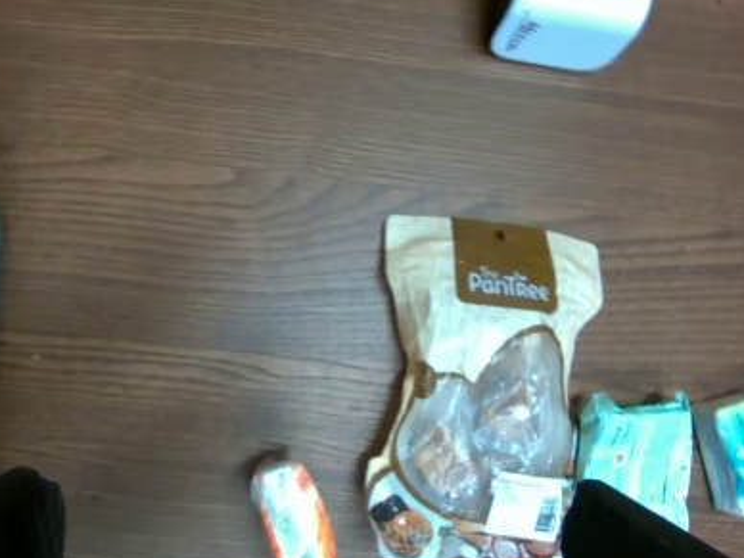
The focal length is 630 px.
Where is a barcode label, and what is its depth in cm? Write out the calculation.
Pixel: (526, 511)
Edge pixels: (521, 537), (529, 476)
Span in pixels = √((529 − 521)² + (537 − 476)²) = 62 px
Actual span ≈ 3.8 cm
Distance from the camera = focal length × actual span / span in pixels = 630 × 3.8 / 62 = 38.6 cm
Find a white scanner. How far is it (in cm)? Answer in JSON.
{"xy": [578, 12], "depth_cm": 39.5}
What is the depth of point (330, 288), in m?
0.419
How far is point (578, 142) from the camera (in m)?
0.450
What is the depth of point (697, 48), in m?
0.468
